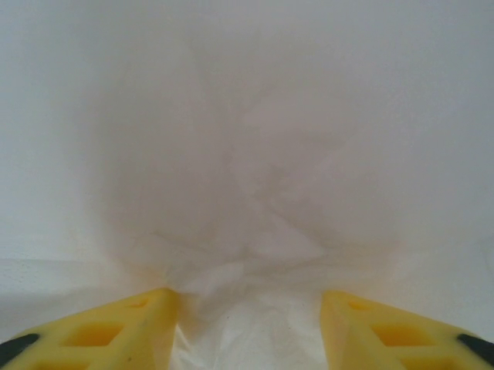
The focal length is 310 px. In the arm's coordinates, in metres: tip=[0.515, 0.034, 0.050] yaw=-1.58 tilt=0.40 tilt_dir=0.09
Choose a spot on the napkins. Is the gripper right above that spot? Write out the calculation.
Napkins: at (247, 154)
Going straight down, the gripper lands at: (248, 302)
Gap right in the picture: about 0.000 m
Gap up in the picture: about 0.045 m
Picture right, in the arm's axes = (cos(yaw), sin(yaw)) = (cos(-1.58), sin(-1.58)) = (-0.009, -1.000)
Picture up, in the arm's axes = (-sin(yaw), cos(yaw)) = (1.000, -0.009)
Move = gap right * picture right + gap up * picture up = 0.000 * (-0.009, -1.000) + 0.045 * (1.000, -0.009) = (0.045, 0.000) m
New position = tip + move = (0.515, 0.034) + (0.045, 0.000) = (0.560, 0.034) m
Distance to move = sqrt(0.045^2 + 0.000^2) = 0.045 m
Lined up (within 0.02 m)? 0.045 >= 0.02, so no
